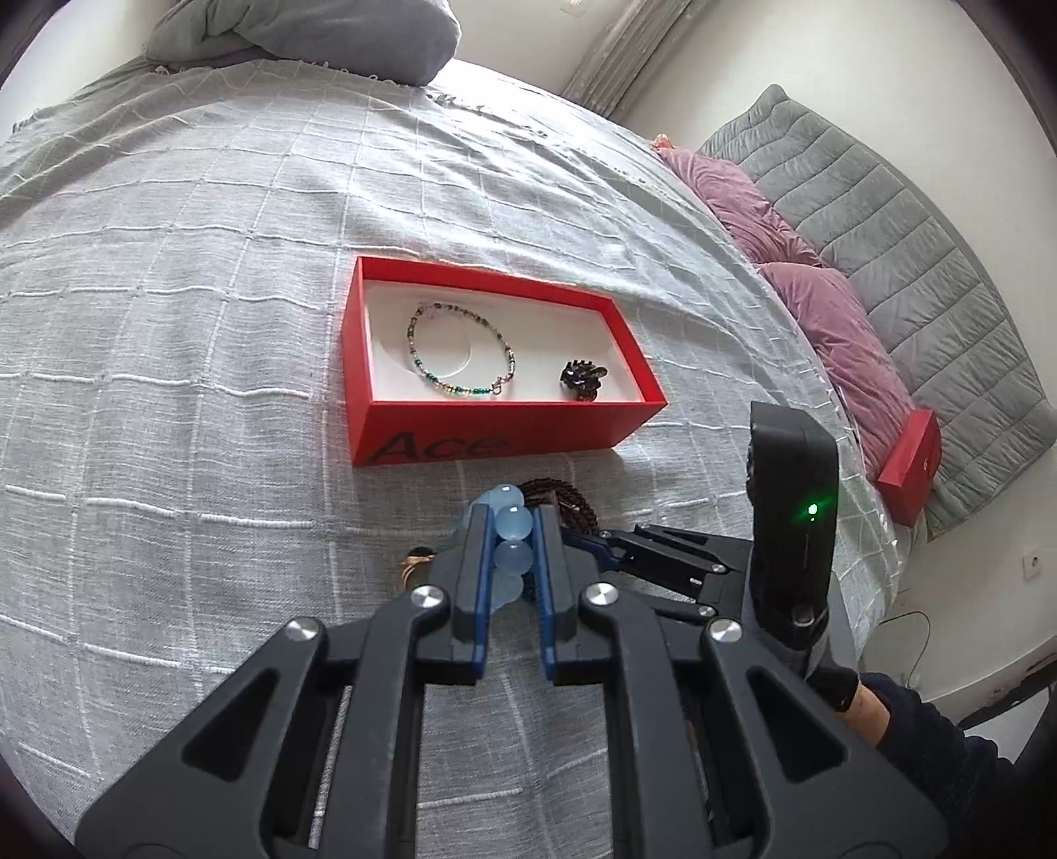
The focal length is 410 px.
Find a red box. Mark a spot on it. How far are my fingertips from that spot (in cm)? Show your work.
Where the fingertips would meet: at (510, 522), depth ≈ 13.1 cm
Red box: at (387, 431), depth ≈ 16.9 cm
Forward = object depth - fingertip depth = 16.9 - 13.1 = 3.8 cm
Right of the fingertips ≈ -5.3 cm
Down from the fingertips ≈ -2.9 cm
Total distance = √(forward² + right² + down²) = √(3.8² + (-5.3)² + (-2.9)²) = 7.1 cm
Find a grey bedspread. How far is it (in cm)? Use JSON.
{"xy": [185, 224], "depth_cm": 20.6}
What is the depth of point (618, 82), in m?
1.693
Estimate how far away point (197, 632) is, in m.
0.114
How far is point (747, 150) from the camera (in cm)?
118.2
